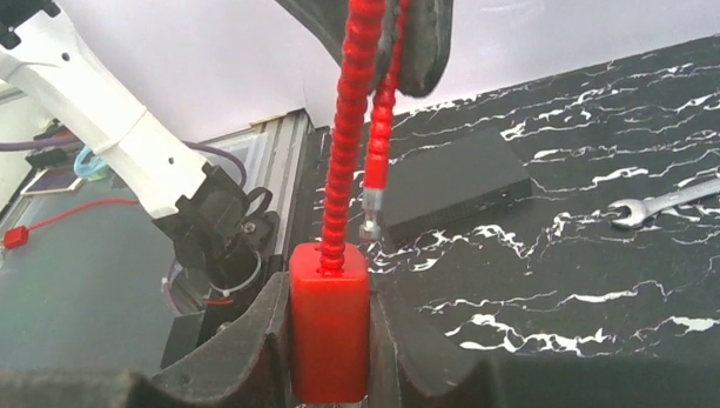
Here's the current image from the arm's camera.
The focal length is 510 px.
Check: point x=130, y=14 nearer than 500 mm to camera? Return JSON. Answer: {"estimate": false}
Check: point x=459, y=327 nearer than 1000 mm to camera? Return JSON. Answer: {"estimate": true}
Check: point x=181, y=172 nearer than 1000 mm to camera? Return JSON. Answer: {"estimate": true}
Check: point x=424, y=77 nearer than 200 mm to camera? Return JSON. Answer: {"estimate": true}
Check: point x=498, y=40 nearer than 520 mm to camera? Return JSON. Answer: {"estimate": false}
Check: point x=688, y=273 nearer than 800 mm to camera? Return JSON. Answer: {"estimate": true}
